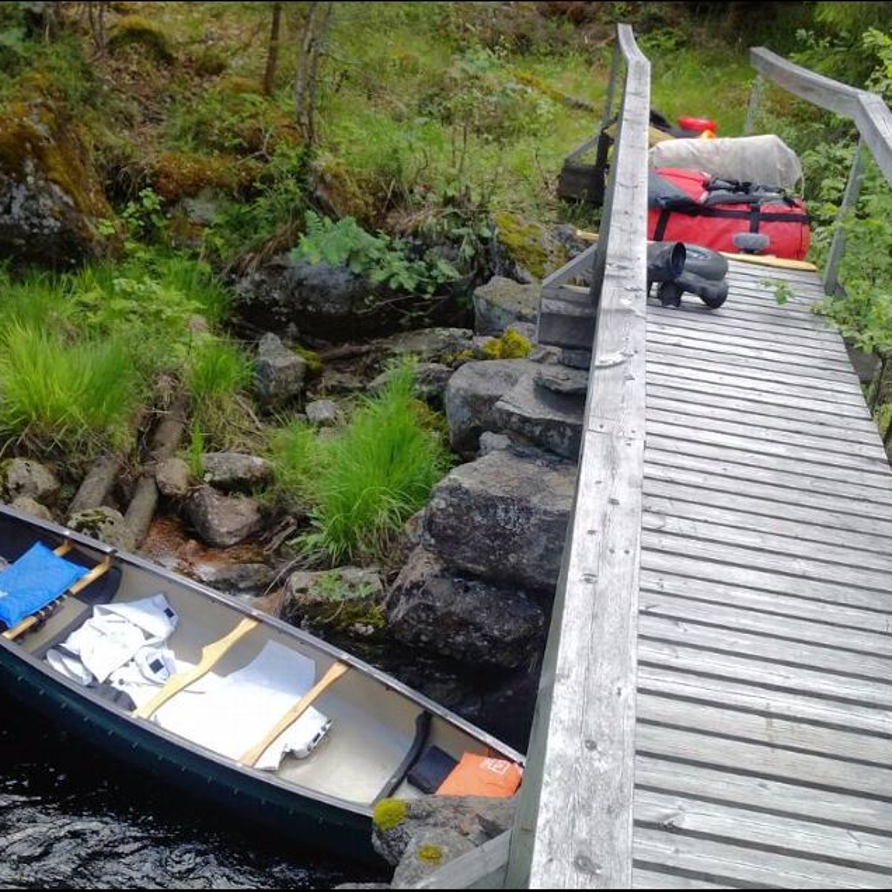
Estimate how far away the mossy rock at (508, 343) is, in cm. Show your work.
Edges: (480, 346), (531, 343)
Physical span ~ 38.5 cm
Span in pixels = sqrt((531 - 480)**2 + (346 - 343)**2) = 51 px
Focal length ~ 1060 px
Depth = focal length * physical span / span in pixels = 1060 * 38.5 / 51 = 800.2 cm
